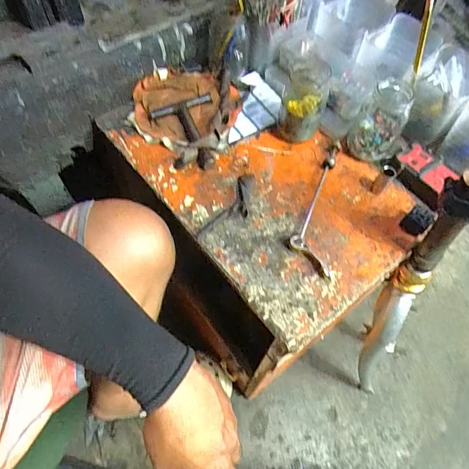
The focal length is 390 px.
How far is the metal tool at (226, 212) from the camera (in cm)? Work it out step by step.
Edge pixels: (249, 174), (199, 239)
Real size across the line of sight ~ 10.8 cm
Size in the image = sqrt((249 - 199)**2 + (239 - 174)**2) = 82 px
Distance = focal length * real size / size in the image = 390 * 10.8 / 82 = 51.4 cm
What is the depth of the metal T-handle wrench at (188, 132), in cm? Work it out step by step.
Edge pixels: (202, 95), (202, 169)
Real size across the line of sight ~ 10.6 cm
Size in the image = 169 - 95 = 74 px
Distance = focal length * real size / size in the image = 390 * 10.6 / 74 = 55.9 cm
